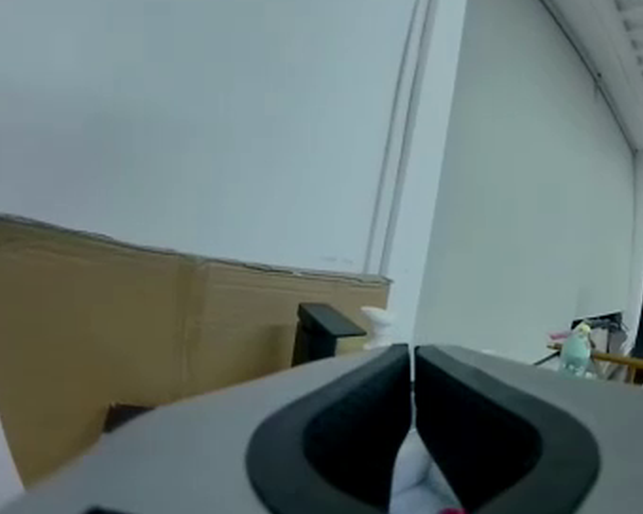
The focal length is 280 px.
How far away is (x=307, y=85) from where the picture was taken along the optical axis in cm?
42.7

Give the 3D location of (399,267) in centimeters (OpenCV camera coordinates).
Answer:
(14.4, 2.2, 52.2)

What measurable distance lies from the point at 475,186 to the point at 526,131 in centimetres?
48.7

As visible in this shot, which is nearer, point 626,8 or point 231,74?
point 231,74

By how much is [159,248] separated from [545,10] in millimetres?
2120

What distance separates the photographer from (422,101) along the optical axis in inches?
18.89

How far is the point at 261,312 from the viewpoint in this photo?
431 millimetres

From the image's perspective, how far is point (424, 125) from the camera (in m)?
0.49

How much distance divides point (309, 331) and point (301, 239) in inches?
6.49

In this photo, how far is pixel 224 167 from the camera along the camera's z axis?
40.8 centimetres

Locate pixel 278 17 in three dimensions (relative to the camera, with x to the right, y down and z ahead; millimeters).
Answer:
(-97, -382, 385)

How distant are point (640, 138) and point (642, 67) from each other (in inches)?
46.00

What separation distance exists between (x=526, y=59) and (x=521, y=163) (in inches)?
21.91

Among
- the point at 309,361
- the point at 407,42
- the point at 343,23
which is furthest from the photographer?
the point at 407,42

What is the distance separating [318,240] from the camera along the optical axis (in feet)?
1.58

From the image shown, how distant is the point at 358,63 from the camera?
0.45 metres

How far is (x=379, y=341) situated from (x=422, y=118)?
0.42 meters

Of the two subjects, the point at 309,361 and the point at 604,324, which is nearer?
the point at 309,361

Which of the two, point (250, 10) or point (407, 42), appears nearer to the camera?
point (250, 10)

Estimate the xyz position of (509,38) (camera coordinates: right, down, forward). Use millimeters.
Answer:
(771, -968, 830)

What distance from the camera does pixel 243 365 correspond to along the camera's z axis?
431 millimetres

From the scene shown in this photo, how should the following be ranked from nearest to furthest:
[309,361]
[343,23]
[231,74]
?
[309,361] → [231,74] → [343,23]

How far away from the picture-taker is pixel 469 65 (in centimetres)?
76.9
